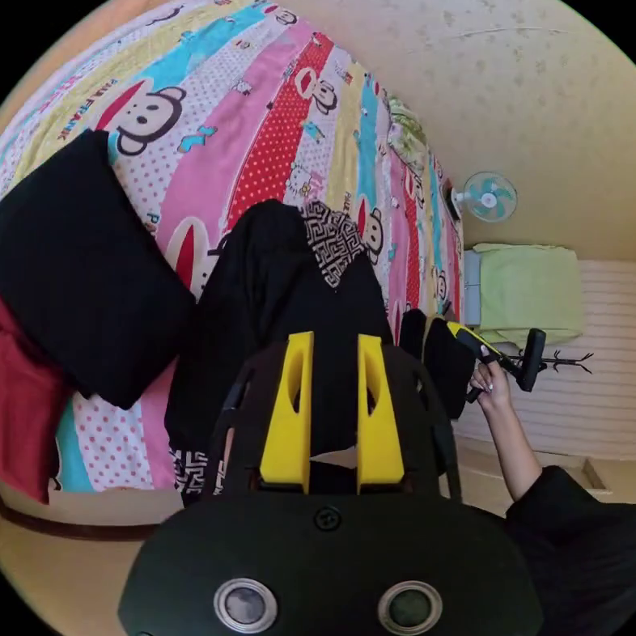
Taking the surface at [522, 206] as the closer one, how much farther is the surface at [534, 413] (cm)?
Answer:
about 30.2 cm
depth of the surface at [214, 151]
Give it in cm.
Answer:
about 38.0 cm
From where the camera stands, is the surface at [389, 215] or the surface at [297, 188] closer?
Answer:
the surface at [297, 188]
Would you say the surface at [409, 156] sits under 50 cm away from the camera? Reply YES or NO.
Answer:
NO
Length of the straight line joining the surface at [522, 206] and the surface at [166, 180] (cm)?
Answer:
about 238.4 cm
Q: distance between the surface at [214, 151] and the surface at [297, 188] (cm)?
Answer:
about 21.8 cm
